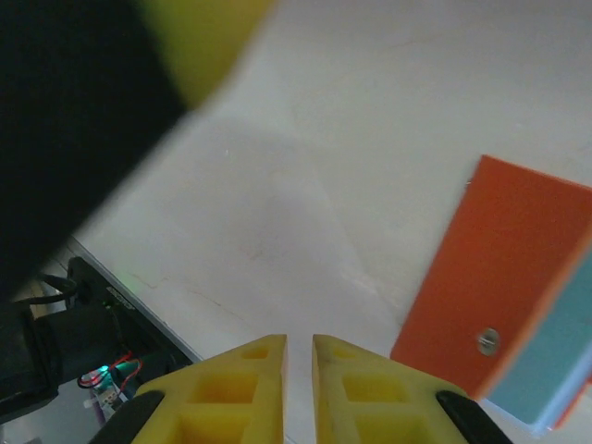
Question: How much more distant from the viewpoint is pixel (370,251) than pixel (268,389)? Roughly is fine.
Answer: Roughly 13 centimeters.

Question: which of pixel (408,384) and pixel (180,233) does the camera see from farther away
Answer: The farther one is pixel (180,233).

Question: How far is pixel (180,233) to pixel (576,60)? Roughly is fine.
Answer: 26 centimeters or so.

